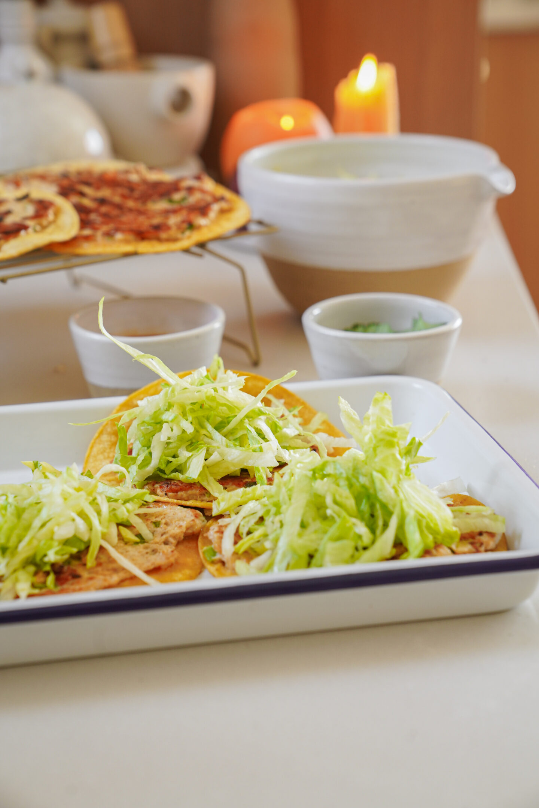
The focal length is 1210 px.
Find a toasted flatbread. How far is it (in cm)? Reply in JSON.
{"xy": [438, 549], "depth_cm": 57.5}
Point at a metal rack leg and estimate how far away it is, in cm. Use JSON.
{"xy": [248, 304], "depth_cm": 83.5}
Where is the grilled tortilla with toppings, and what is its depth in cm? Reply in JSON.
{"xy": [347, 509], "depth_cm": 57.9}
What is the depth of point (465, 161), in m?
0.945
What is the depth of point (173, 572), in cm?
58.4
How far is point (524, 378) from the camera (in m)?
0.820
